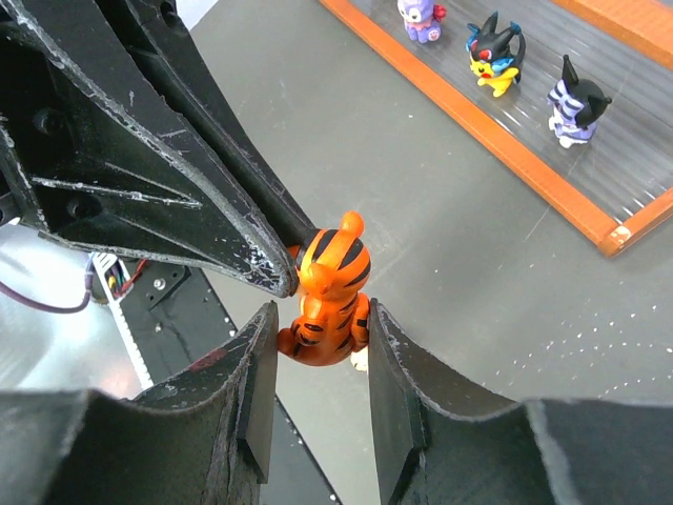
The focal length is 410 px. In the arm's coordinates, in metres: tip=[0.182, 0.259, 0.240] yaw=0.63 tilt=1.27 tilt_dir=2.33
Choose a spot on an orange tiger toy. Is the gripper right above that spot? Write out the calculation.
Orange tiger toy: pixel (332, 262)
Going straight down, the gripper lands at: (326, 311)
Gap right in the picture ≈ 0.014 m
Gap up in the picture ≈ 0.007 m
Picture right, in the arm's axes = (cos(yaw), sin(yaw)) = (cos(0.63), sin(0.63)) = (0.808, 0.589)
Picture up, in the arm's axes = (-sin(yaw), cos(yaw)) = (-0.589, 0.808)
Move = gap right * picture right + gap up * picture up = 0.014 * (0.808, 0.589) + 0.007 * (-0.589, 0.808) = (0.007, 0.014) m
New position = tip + move = (0.182, 0.259) + (0.007, 0.014) = (0.189, 0.273) m
Distance to move = sqrt(0.007^2 + 0.014^2) = 0.016 m
Lined up (within 0.02 m)? 0.016 < 0.02, so yes
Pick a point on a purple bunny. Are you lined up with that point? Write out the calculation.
Purple bunny: pixel (419, 28)
Going straight down, the gripper lands at: (326, 311)
Gap right in the picture ≈ 0.022 m
Gap up in the picture ≈ 0.329 m
Picture right, in the arm's axes = (cos(yaw), sin(yaw)) = (cos(0.63), sin(0.63)) = (0.808, 0.589)
Picture up, in the arm's axes = (-sin(yaw), cos(yaw)) = (-0.589, 0.808)
Move = gap right * picture right + gap up * picture up = 0.022 * (0.808, 0.589) + 0.329 * (-0.589, 0.808) = (-0.176, 0.279) m
New position = tip + move = (0.182, 0.259) + (-0.176, 0.279) = (0.006, 0.538) m
Distance to move = sqrt((-0.176)^2 + 0.279^2) = 0.330 m
Lined up (within 0.02 m)? 0.330 >= 0.02, so no
